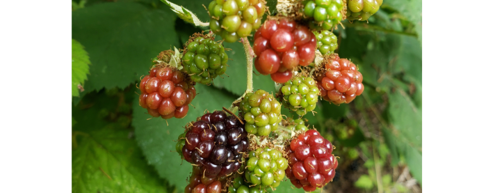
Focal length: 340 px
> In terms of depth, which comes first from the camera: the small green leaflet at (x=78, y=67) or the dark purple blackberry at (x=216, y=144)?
The dark purple blackberry.
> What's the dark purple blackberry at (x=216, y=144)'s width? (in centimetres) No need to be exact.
2 centimetres.
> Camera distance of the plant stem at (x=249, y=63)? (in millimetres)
109 millimetres.
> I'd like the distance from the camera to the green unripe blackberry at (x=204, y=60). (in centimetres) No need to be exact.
10 centimetres.
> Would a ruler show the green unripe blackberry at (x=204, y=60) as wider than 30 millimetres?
No.
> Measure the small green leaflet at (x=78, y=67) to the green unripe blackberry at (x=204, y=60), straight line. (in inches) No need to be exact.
3 inches.
